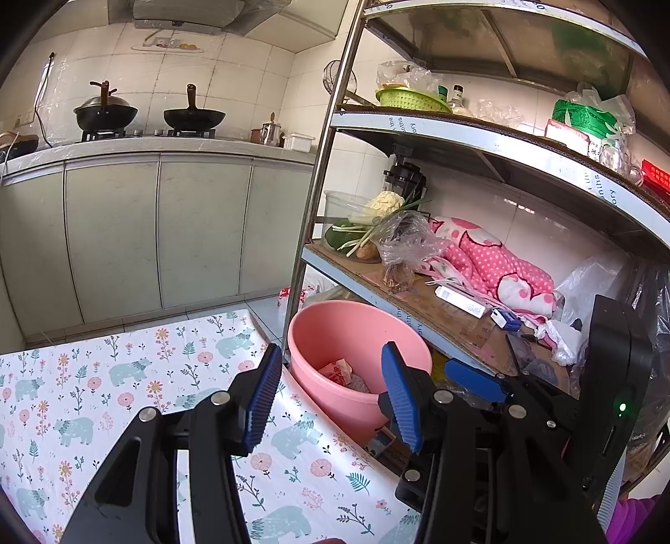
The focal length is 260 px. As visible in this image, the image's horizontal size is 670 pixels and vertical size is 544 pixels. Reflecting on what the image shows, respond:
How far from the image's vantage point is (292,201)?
3.880 feet

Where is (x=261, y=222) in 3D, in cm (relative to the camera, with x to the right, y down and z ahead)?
(-32.6, -28.5, 112.6)

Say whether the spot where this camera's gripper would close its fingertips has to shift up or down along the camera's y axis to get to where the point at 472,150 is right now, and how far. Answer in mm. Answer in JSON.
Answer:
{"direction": "up", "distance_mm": 289}

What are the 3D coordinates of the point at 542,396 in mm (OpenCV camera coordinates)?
(149, 79, 125)

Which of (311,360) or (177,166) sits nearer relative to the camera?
(311,360)

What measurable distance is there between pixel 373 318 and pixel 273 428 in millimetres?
282

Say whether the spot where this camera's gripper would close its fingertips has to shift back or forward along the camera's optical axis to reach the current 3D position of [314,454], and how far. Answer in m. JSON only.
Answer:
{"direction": "forward", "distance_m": 0.102}

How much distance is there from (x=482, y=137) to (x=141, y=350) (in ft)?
2.11

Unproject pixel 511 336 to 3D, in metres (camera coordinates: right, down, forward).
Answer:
(0.393, 0.114, 0.463)

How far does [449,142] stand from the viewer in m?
0.40

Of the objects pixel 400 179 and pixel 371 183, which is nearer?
pixel 400 179

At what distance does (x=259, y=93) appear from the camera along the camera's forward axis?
4.084ft

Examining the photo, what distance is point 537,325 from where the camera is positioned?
1.706 feet

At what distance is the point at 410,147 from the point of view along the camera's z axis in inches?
32.28

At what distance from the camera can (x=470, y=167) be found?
69.6cm

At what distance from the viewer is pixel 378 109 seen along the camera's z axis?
485mm

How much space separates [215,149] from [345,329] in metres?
0.83

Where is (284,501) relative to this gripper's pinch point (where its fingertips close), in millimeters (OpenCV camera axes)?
(-45, 169, 45)

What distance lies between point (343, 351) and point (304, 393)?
205 millimetres

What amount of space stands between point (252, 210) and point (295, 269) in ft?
1.52

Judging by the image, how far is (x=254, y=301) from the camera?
1306mm

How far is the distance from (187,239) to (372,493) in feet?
3.41

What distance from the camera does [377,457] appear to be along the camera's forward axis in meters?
0.43

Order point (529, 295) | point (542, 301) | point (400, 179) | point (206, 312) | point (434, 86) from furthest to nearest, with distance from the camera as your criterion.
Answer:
point (206, 312) > point (400, 179) > point (529, 295) > point (542, 301) > point (434, 86)

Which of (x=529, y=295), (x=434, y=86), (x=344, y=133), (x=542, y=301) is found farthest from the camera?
(x=344, y=133)

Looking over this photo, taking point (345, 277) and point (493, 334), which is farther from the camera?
point (345, 277)

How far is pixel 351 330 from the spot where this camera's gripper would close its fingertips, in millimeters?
360
